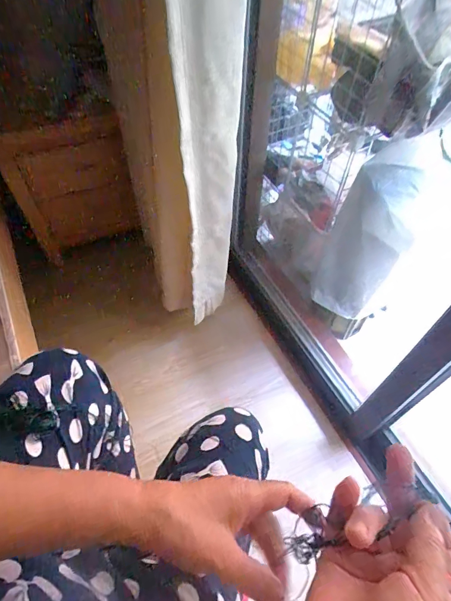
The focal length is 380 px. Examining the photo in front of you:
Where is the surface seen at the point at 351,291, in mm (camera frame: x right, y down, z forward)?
(381, -26, 1137)

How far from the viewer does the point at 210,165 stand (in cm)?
75.3

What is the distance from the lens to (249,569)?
0.261m

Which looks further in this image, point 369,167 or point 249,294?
point 249,294

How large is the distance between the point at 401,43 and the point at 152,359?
94.3cm

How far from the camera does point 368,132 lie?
826 mm

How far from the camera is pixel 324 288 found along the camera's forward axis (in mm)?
1221

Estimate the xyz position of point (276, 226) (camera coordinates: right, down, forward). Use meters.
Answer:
(0.183, -0.267, 1.351)

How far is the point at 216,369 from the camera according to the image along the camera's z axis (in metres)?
1.116

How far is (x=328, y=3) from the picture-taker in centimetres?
102.9

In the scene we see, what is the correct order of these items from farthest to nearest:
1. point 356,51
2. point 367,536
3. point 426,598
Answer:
point 356,51 → point 367,536 → point 426,598

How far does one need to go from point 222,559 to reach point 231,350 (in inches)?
34.71

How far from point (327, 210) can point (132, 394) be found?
0.772 meters

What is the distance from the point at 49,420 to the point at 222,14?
64.9cm

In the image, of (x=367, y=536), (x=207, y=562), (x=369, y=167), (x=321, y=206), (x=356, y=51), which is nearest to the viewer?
(x=367, y=536)

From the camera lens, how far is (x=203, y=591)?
0.350m

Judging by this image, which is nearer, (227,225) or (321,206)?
(227,225)

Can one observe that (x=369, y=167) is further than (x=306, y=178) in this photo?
No

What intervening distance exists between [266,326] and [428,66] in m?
0.739

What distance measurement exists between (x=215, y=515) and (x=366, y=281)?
0.926 m

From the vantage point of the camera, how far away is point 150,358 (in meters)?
1.119

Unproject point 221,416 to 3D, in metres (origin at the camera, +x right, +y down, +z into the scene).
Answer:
(-0.005, 0.161, 0.523)

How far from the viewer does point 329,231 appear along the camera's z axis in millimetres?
1128
